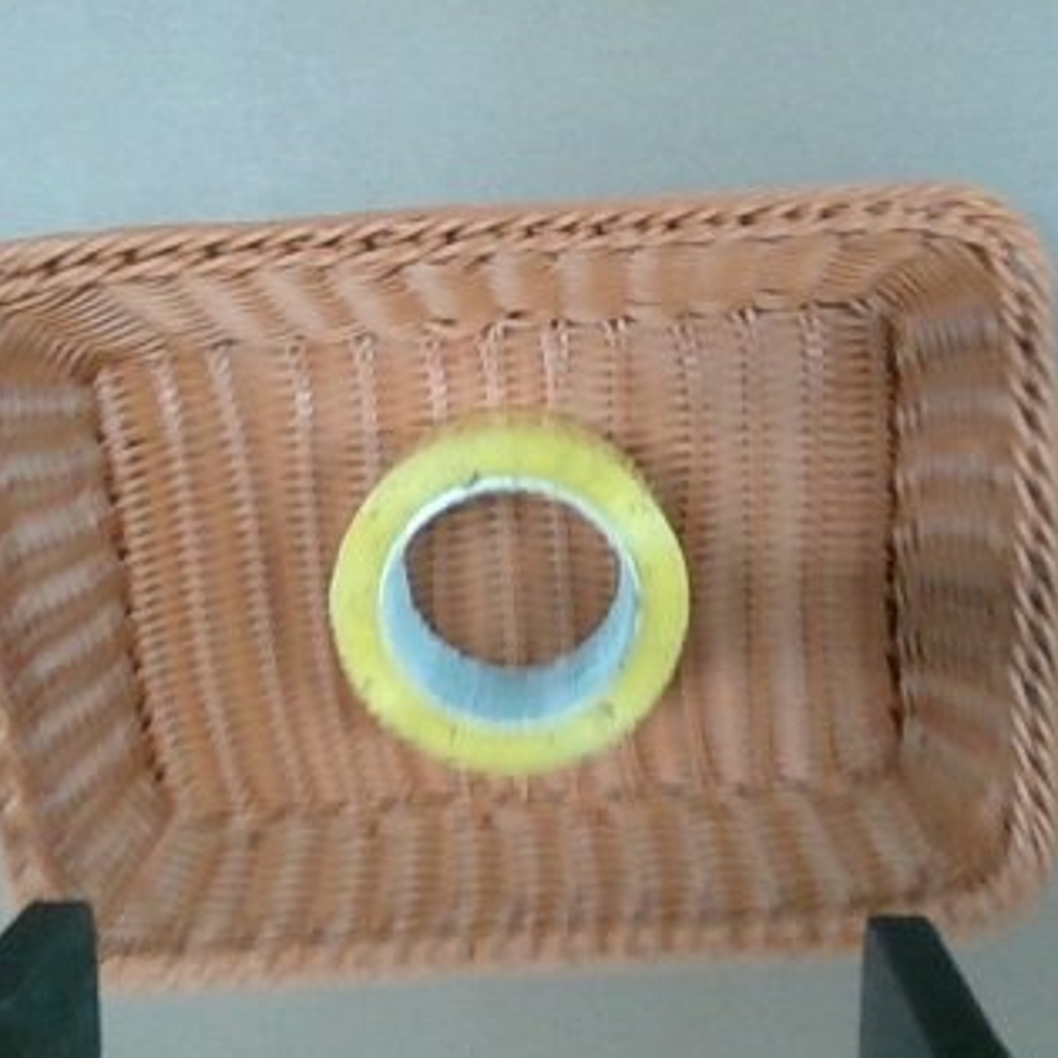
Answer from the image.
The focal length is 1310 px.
1. To describe the tape compared to the brown wicker basket at (162, 411) in real life, which word is inaccurate, bigger or smaller? Format: JSON
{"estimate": "bigger"}
2. Would cropping away the right half of this picture keep the part of the brown wicker basket at (162, 411) in view? Format: JSON
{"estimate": "yes"}
